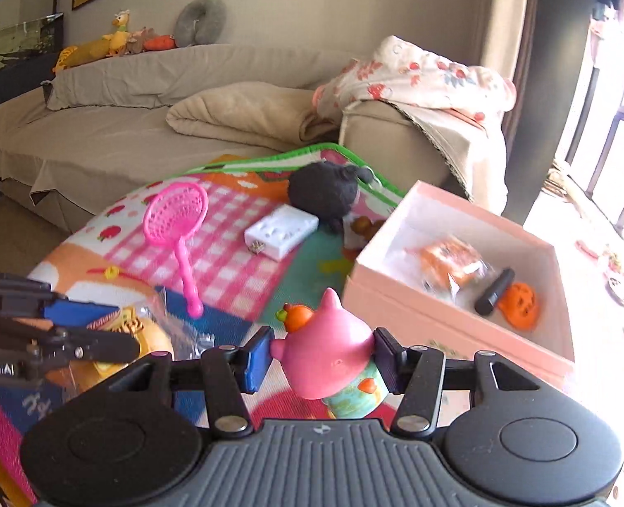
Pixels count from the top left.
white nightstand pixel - Not in view.
orange packet in frame - Yes.
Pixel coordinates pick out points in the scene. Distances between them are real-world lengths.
distance from the spot at (295, 236) to the spot at (168, 116) - 0.71m.
nearer to lens (the spot at (193, 64) / the spot at (556, 187)) - The spot at (193, 64).
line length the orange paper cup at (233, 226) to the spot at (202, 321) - Not in view.
black cylinder position in the image - (495, 292)
pixel of the orange pumpkin - (522, 306)
